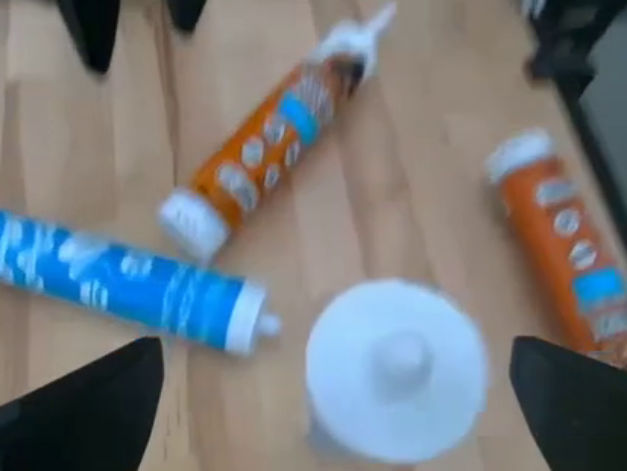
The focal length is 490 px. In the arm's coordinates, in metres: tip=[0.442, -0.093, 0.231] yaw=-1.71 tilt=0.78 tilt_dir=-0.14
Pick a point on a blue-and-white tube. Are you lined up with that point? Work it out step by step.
Blue-and-white tube: at (69, 265)
Spot straight below the gripper: (337, 378)
Gap right in the picture: about -0.159 m
Gap up in the picture: about 0.111 m
Picture right, in the arm's axes = (cos(yaw), sin(yaw)) = (cos(-1.71), sin(-1.71)) = (-0.139, -0.990)
Picture up, in the arm's axes = (-sin(yaw), cos(yaw)) = (0.990, -0.139)
Move = gap right * picture right + gap up * picture up = -0.159 * (-0.139, -0.990) + 0.111 * (0.990, -0.139) = (0.132, 0.142) m
Goal = tip + move = (0.442, -0.093) + (0.132, 0.142) = (0.574, 0.049) m
Length of the move = sqrt(0.132^2 + 0.142^2) = 0.194 m
Lined up (within 0.02 m)? 0.194 >= 0.02, so no
